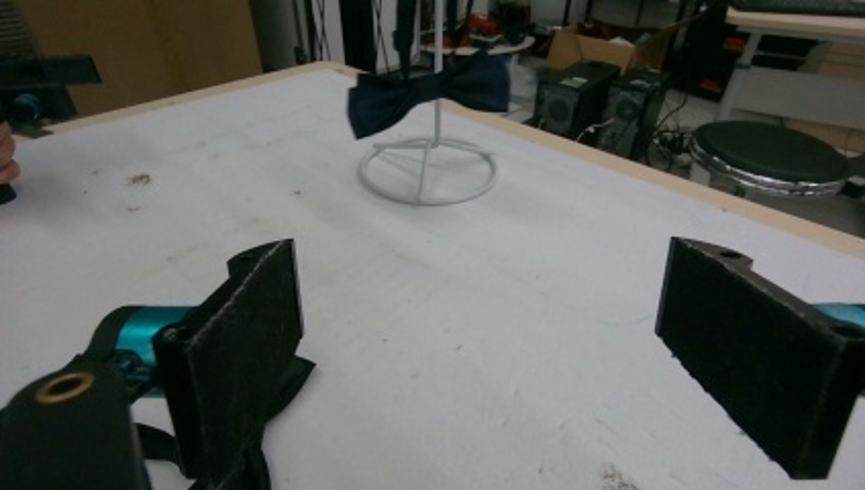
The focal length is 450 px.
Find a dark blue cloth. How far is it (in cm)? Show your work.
Location: (472, 82)
Endpoints: (349, 108), (509, 78)
Apparent span = √((509 − 349)² + (108 − 78)²) = 163 px
Actual span ≈ 11.8 cm
Distance from the camera = focal length × actual span / apparent span = 450 × 11.8 / 163 = 32.6 cm
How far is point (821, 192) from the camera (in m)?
0.94
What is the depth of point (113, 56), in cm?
156.9
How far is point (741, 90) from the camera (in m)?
1.57
